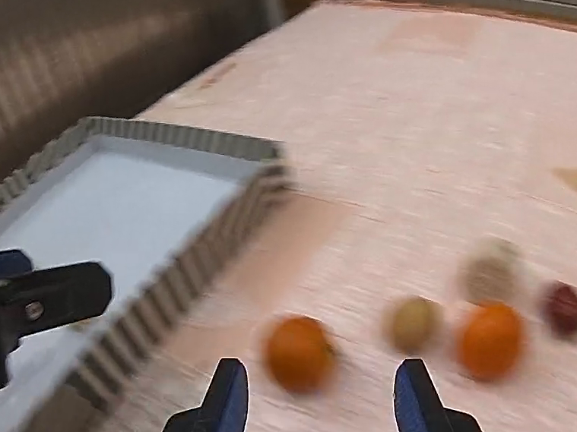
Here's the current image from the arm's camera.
If the image were rotated by 180 degrees, would the orange @ x=299, y=352 lie to the right or left of the tan fruit @ x=412, y=323? Answer in JSON.
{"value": "right"}
Which sits closer to the frame's right border: the tan fruit @ x=412, y=323 or the orange @ x=299, y=352? Answer in JSON.
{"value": "the tan fruit"}
